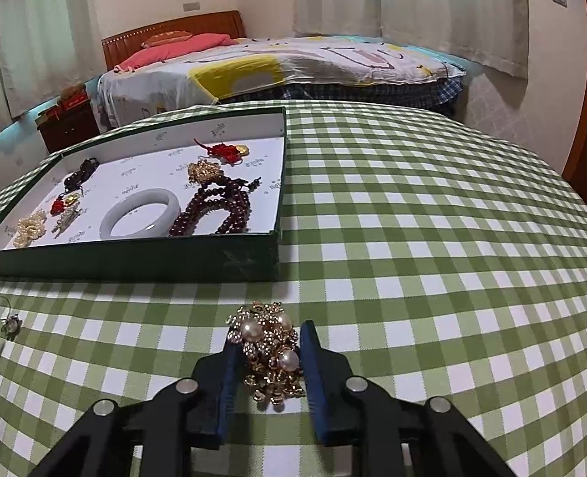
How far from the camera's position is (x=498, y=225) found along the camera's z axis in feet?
0.620

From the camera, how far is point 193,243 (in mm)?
130

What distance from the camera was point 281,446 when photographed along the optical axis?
0.089 m

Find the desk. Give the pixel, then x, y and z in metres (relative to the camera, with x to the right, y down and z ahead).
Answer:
(437,235), at (0.102, -0.004, 0.180)

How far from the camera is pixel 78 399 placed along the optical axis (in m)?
0.095

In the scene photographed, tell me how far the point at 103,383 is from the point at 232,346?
8.1 centimetres

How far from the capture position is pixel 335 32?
1.525 m

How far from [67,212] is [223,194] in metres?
0.168

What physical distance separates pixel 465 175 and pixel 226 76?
19.75 inches

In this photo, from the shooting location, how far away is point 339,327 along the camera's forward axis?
5.16 inches

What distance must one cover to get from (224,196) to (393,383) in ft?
0.561

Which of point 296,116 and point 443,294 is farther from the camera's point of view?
point 296,116

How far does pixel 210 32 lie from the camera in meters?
2.057

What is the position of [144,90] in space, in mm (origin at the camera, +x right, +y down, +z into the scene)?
(-456, -487, 706)

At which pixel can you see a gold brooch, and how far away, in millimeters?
[271,355], 108 millimeters

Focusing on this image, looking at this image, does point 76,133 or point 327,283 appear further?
point 76,133

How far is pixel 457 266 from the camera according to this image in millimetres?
158

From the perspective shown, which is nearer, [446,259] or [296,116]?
[446,259]

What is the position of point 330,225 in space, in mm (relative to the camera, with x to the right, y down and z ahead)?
(25, -9, 188)
